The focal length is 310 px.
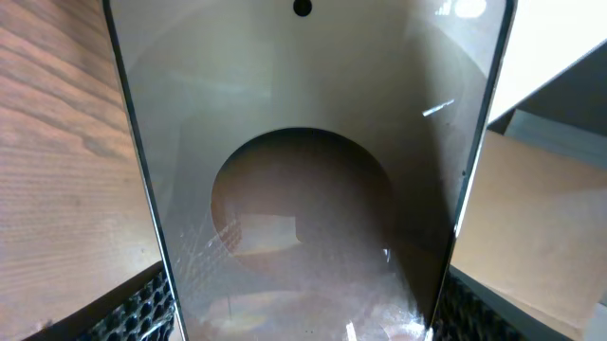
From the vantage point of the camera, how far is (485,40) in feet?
0.198

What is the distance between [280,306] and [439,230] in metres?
0.050

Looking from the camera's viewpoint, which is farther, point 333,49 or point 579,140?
point 579,140

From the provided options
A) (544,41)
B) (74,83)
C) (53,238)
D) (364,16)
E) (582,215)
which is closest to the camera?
(364,16)

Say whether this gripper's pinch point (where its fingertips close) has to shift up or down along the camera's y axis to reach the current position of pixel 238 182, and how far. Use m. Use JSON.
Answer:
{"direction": "up", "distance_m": 0.031}

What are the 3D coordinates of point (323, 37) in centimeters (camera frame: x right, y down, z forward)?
(0.4, -2.7, 6.3)

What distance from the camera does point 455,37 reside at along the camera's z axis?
2.41 inches

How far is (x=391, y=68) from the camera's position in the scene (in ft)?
0.214

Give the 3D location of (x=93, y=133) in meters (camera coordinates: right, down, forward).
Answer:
(-0.142, -0.025, 0.203)

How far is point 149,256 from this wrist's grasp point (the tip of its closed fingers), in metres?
0.276

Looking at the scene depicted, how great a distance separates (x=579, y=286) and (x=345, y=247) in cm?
105.5

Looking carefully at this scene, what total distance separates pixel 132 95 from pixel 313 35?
0.134ft

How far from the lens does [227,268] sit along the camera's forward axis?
0.281ft

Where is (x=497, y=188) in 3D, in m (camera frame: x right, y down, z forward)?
(0.547, 0.050, 0.875)

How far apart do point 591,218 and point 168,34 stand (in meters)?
1.096

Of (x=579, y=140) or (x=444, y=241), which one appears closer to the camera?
(x=444, y=241)

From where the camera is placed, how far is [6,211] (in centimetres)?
17.6

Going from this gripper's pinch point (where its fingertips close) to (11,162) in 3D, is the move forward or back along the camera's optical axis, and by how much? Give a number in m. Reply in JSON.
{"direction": "forward", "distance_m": 0.073}

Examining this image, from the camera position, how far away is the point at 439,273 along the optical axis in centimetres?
8.3

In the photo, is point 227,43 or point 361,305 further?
point 361,305

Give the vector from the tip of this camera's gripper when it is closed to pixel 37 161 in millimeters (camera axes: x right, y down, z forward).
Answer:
(-157, -39, 84)

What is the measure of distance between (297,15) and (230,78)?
1.9 cm

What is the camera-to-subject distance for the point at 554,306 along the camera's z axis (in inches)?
32.15

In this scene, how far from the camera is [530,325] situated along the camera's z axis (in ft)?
0.197

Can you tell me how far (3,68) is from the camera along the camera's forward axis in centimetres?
14.9

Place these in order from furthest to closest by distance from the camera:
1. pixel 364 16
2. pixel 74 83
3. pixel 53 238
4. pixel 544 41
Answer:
pixel 544 41
pixel 53 238
pixel 74 83
pixel 364 16

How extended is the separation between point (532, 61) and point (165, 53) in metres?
0.625
